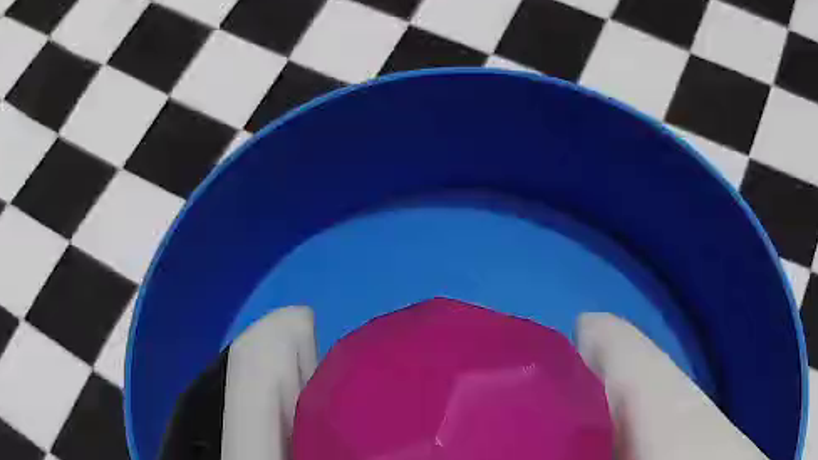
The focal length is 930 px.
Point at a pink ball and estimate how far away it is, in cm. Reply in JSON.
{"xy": [451, 447], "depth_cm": 8.0}
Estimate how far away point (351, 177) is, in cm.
16.9
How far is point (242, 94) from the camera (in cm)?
19.2
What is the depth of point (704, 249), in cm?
15.5
